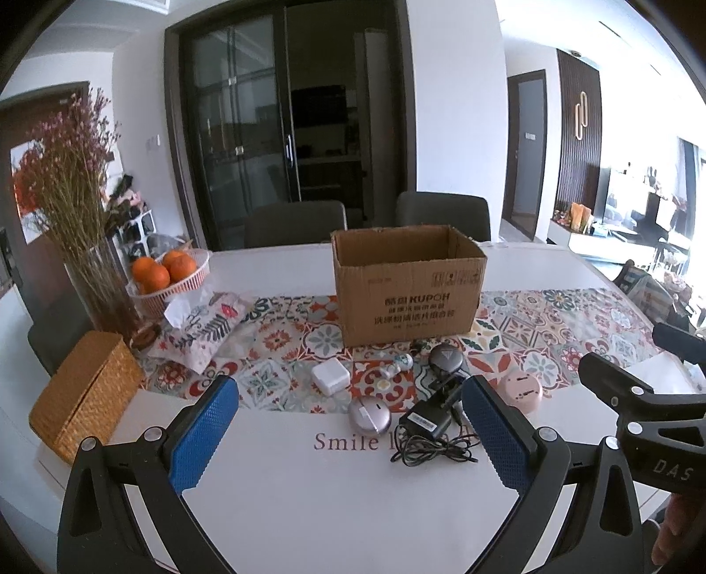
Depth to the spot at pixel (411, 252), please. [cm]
52.0 centimeters from the camera.
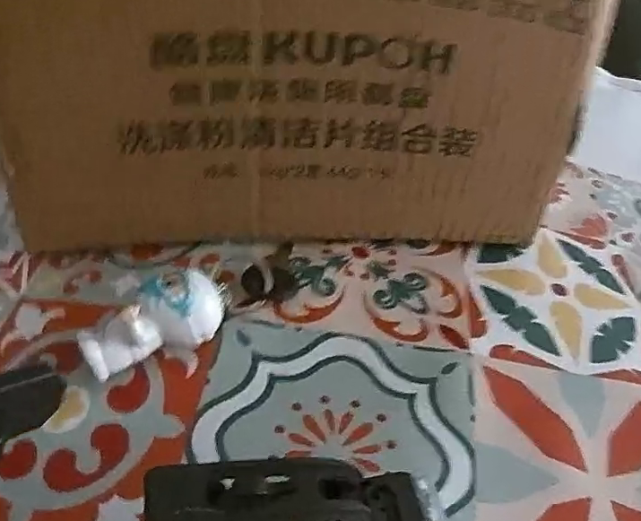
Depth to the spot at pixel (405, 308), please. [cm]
21.7 centimeters from the camera.
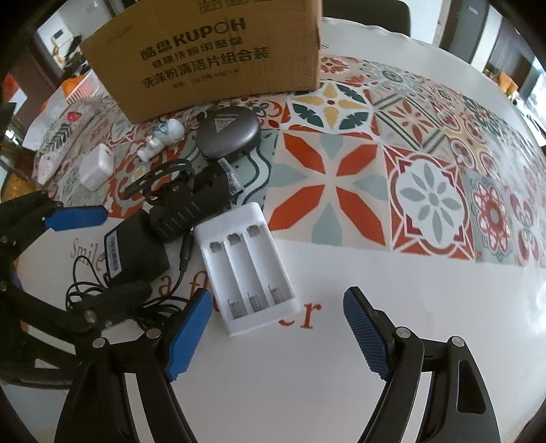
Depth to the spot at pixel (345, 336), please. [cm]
11.7 centimeters from the camera.
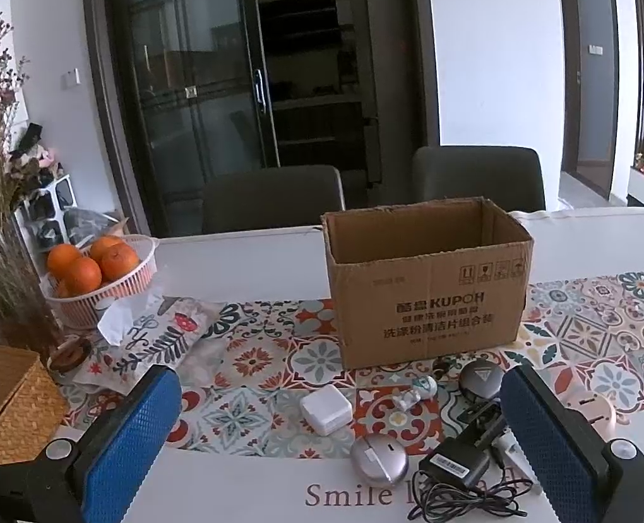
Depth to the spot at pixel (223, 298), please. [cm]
66.1 centimeters from the camera.
